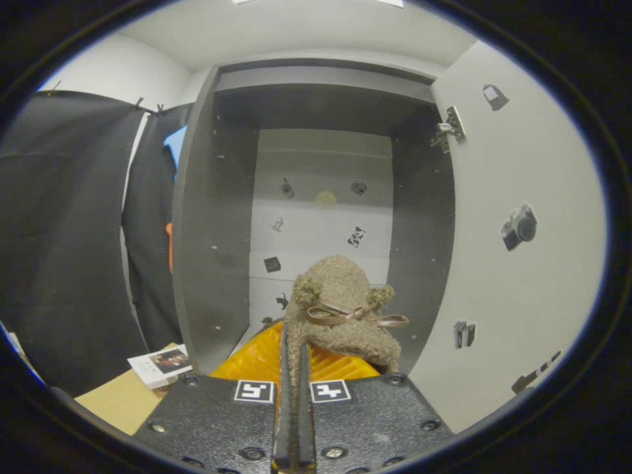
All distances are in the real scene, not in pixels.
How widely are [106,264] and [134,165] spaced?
55.3 centimetres

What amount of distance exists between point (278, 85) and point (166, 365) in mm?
848

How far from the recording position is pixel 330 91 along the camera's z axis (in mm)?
259

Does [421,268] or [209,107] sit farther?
[421,268]

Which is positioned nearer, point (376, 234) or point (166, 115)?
point (376, 234)

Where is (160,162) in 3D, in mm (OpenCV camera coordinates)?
(-673, -396, 720)

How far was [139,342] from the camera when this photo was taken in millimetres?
672

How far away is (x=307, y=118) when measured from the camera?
415 mm

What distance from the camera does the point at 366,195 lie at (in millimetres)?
509

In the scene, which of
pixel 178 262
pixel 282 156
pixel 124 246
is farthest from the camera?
pixel 124 246

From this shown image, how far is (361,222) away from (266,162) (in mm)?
287

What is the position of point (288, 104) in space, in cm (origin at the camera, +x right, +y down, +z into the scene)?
(-4.0, -27.7, 32.0)

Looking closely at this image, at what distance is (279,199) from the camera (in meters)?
0.504

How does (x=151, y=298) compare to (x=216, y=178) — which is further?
(x=151, y=298)

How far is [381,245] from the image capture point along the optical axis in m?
0.510

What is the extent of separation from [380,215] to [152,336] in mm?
1145

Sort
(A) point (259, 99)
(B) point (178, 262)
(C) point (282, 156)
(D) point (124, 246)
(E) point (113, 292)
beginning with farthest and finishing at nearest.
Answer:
1. (D) point (124, 246)
2. (E) point (113, 292)
3. (C) point (282, 156)
4. (A) point (259, 99)
5. (B) point (178, 262)

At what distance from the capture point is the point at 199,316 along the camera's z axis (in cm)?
25.1

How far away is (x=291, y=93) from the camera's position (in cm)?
27.1

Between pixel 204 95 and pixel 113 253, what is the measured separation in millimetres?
883

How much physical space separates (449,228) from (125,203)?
1157 mm

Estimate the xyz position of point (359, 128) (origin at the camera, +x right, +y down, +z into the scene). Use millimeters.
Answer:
(115, -305, 460)

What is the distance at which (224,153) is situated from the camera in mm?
311
